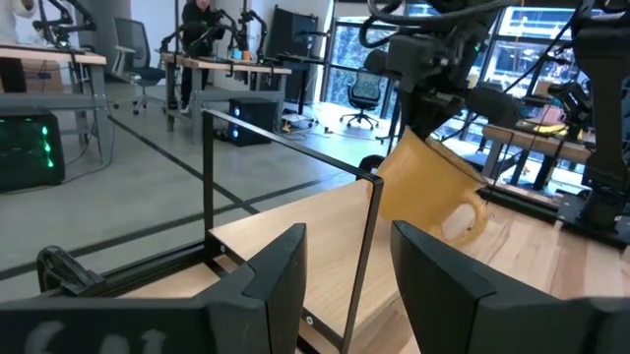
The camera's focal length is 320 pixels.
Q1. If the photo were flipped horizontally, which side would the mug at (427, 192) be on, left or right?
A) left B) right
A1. A

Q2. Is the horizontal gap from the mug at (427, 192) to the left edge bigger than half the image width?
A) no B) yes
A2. B

